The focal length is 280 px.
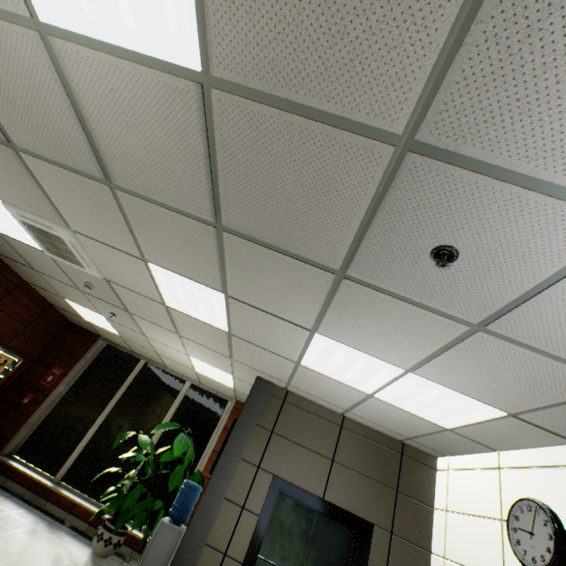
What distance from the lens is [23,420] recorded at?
6.36 meters

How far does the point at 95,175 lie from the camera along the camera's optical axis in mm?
2314

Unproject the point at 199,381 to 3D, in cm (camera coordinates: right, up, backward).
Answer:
(-213, -252, -722)

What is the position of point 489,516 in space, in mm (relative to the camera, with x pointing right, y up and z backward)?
(2317, -2625, -3176)

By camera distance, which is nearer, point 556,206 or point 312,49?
point 312,49

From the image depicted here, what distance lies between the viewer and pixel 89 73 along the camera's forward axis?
5.29 ft

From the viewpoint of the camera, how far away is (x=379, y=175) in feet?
4.65

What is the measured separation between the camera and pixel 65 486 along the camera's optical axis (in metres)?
5.93

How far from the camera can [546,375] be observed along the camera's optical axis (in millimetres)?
2059

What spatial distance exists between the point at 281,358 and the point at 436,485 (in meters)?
3.09

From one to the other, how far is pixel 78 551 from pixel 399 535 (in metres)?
5.09

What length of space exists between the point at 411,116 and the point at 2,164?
3.67 metres

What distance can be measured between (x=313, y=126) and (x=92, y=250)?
332cm

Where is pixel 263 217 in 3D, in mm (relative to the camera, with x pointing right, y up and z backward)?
(-130, 452, -1941)

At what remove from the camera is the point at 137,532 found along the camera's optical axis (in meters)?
5.52

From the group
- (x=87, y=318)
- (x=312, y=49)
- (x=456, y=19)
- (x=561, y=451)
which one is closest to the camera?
(x=456, y=19)

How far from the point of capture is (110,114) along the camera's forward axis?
1779 mm

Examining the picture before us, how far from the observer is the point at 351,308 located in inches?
92.4

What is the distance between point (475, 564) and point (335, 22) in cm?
495

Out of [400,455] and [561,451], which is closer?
[561,451]

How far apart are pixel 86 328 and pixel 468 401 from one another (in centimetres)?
863

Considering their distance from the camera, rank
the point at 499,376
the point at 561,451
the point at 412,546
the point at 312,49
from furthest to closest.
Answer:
the point at 412,546 → the point at 561,451 → the point at 499,376 → the point at 312,49

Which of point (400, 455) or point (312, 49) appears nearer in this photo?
point (312, 49)
